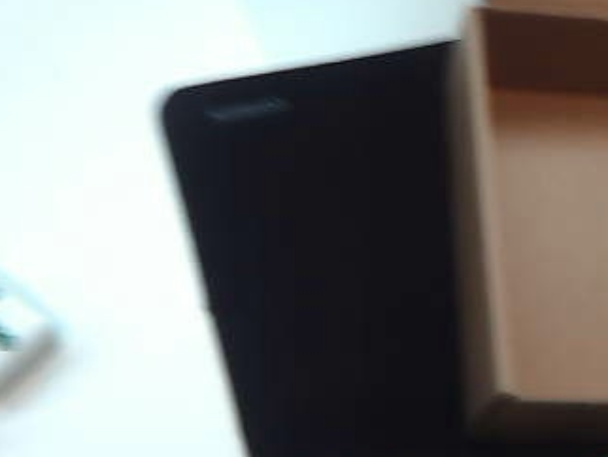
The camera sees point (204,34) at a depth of 0.440 meters.
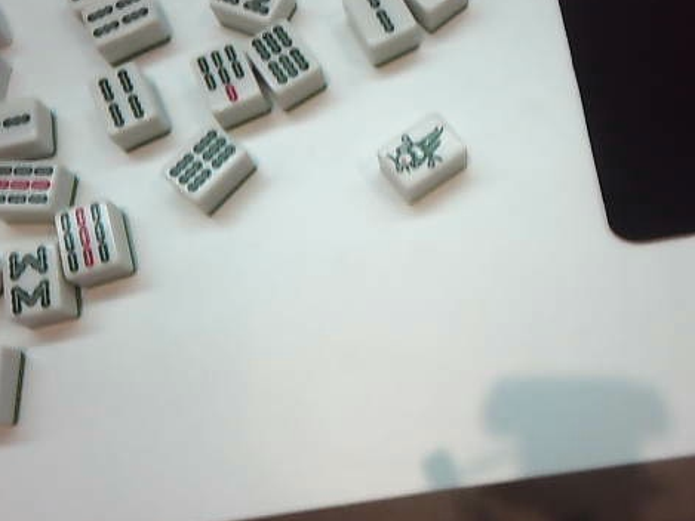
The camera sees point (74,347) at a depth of 0.405 meters.
